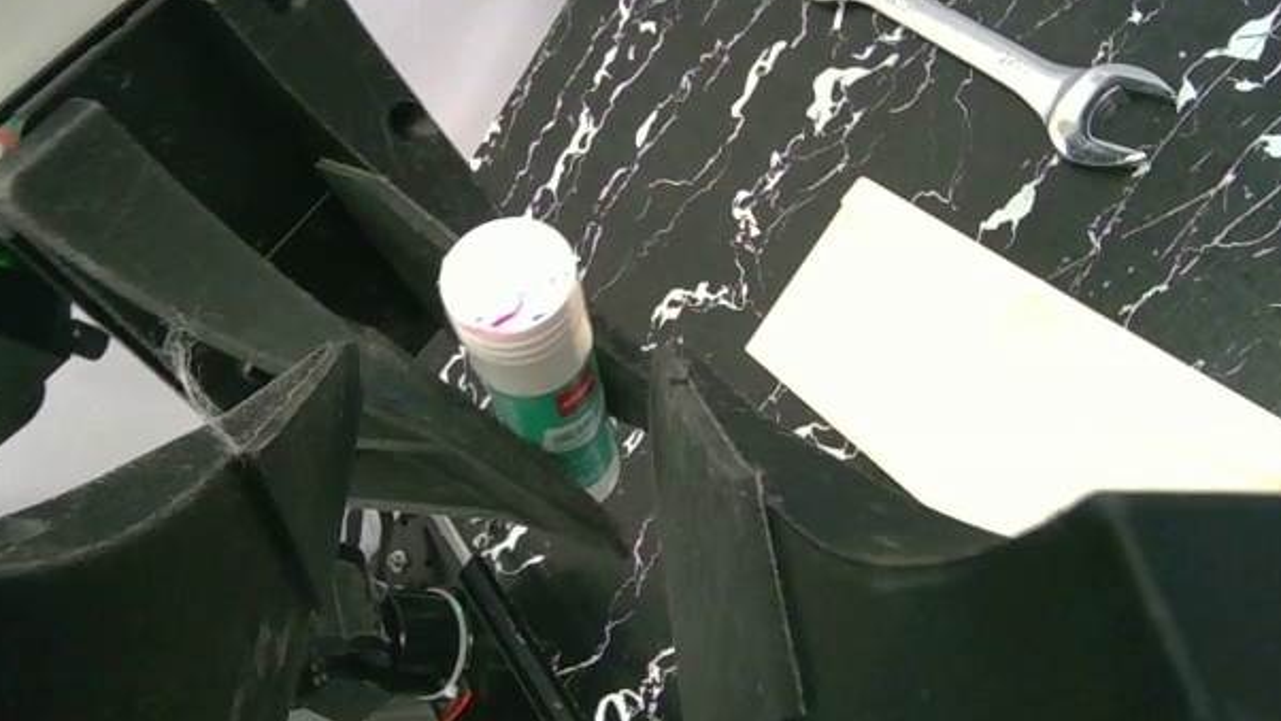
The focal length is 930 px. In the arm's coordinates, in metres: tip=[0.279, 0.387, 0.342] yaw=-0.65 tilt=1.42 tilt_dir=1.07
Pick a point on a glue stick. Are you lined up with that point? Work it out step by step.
Glue stick: pixel (511, 294)
Spot straight below the gripper: (499, 365)
Offset right in the image ≈ 0.015 m
Offset up in the image ≈ 0.003 m
Image right, in the arm's axes = (cos(yaw), sin(yaw)) = (cos(-0.65), sin(-0.65)) = (0.796, -0.605)
Image up, in the arm's axes = (-sin(yaw), cos(yaw)) = (0.605, 0.796)
Move = offset right · image right + offset up · image up = 0.015 · (0.796, -0.605) + 0.003 · (0.605, 0.796) = (0.014, -0.007) m
New position = tip + move = (0.279, 0.387) + (0.014, -0.007) = (0.293, 0.380) m
Length of the move = √(0.014² + (-0.007)²) = 0.016 m
Lined up (within 0.02 m)? 0.016 < 0.02, so yes
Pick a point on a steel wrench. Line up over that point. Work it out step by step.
Steel wrench: pixel (1062, 92)
Spot straight below the gripper: (499, 365)
Offset right in the image ≈ 0.040 m
Offset up in the image ≈ 0.199 m
Image right, in the arm's axes = (cos(yaw), sin(yaw)) = (cos(-0.65), sin(-0.65)) = (0.796, -0.605)
Image up, in the arm's axes = (-sin(yaw), cos(yaw)) = (0.605, 0.796)
Move = offset right · image right + offset up · image up = 0.040 · (0.796, -0.605) + 0.199 · (0.605, 0.796) = (0.152, 0.134) m
New position = tip + move = (0.279, 0.387) + (0.152, 0.134) = (0.431, 0.521) m
Length of the move = √(0.152² + 0.134²) = 0.203 m
Lined up before moving (within 0.02 m)? 0.203 ≥ 0.02, so no
